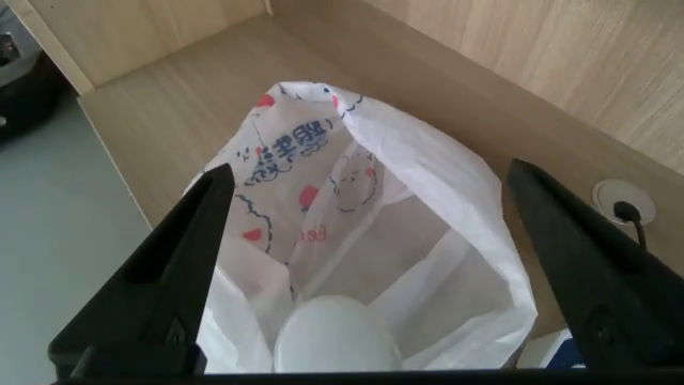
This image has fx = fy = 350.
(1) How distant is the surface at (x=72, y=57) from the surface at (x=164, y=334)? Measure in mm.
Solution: That's roughly 555 millimeters.
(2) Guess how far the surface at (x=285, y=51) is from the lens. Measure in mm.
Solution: 530 millimeters.
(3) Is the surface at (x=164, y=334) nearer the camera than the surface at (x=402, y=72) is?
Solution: Yes.
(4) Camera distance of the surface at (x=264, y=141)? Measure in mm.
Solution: About 349 millimeters from the camera.
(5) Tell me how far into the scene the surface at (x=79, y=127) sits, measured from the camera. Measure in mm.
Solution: Roughly 1474 millimeters from the viewpoint.
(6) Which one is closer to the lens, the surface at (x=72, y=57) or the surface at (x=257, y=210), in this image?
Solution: The nearer one is the surface at (x=257, y=210).
